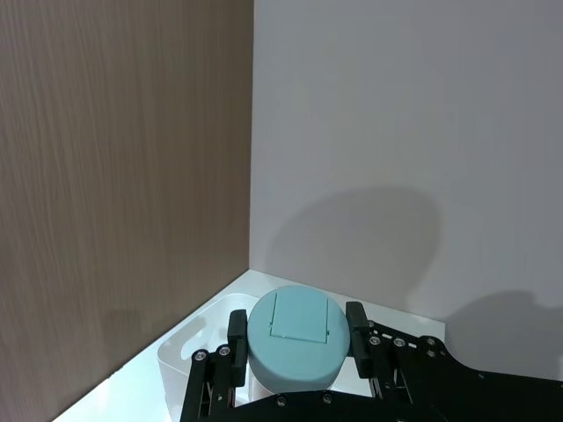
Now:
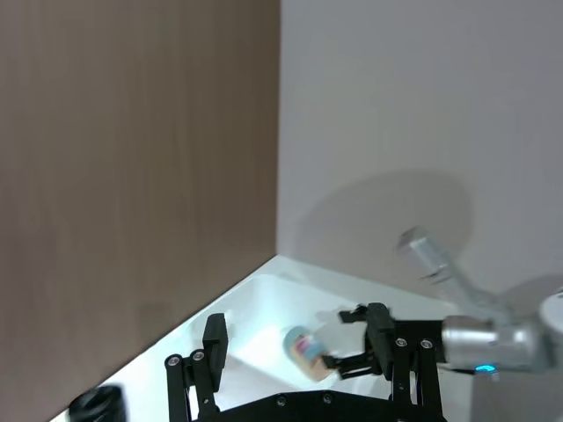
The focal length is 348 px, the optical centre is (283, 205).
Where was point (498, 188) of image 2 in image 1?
[463, 204]
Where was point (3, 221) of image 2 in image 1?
out of view
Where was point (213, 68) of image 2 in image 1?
[185, 82]
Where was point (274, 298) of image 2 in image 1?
hidden
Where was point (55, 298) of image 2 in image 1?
[12, 326]
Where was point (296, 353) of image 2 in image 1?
hidden
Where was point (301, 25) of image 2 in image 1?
[274, 41]
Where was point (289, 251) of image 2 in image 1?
[261, 264]
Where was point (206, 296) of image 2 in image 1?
[176, 314]
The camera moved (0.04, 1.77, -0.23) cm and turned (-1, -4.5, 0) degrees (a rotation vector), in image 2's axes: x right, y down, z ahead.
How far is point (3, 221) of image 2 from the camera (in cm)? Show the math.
Same point in image 1: out of view, so can't triangulate
Depth ≈ 37.9 cm
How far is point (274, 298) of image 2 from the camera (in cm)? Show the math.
Same point in image 1: hidden, so can't triangulate
Depth ≈ 62.5 cm
